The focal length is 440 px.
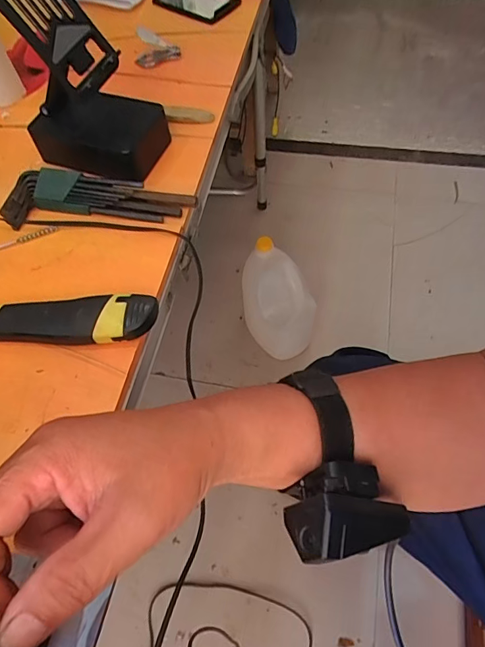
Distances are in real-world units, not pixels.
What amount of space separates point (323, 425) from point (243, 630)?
1.983 feet

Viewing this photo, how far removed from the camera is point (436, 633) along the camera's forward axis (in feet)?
2.124

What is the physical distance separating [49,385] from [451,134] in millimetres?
1173

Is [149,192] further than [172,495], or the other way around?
[149,192]

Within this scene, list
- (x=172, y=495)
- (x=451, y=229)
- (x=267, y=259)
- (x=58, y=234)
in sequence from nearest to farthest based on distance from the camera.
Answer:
1. (x=172, y=495)
2. (x=58, y=234)
3. (x=267, y=259)
4. (x=451, y=229)

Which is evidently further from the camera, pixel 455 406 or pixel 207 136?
pixel 207 136

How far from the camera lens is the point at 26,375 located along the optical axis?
1.076 ft

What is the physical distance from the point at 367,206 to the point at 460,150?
0.977 feet

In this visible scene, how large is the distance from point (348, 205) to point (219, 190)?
32.3cm

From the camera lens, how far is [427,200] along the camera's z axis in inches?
41.92

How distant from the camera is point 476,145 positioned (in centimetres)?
112.5

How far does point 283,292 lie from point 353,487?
549mm

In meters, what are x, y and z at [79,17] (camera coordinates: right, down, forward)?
(-0.136, -0.255, 0.370)

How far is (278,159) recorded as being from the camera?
1.200 meters

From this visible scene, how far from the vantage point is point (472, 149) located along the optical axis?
1125 millimetres

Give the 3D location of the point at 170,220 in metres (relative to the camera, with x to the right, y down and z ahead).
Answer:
(-0.066, -0.094, 0.405)

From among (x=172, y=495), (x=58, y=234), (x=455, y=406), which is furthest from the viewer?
(x=58, y=234)

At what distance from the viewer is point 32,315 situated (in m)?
0.339

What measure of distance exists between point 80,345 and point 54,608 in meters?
0.202

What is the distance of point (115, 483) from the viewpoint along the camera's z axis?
188 mm

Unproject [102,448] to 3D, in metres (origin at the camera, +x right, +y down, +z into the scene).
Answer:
(-0.062, 0.056, 0.193)

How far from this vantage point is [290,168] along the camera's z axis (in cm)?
119.3

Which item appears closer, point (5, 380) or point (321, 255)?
point (5, 380)
